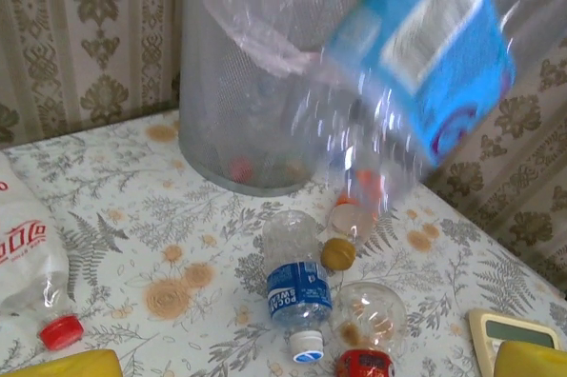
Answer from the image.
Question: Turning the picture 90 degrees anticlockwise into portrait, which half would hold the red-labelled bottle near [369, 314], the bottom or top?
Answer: top

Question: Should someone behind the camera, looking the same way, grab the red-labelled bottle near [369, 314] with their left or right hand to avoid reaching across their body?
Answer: right

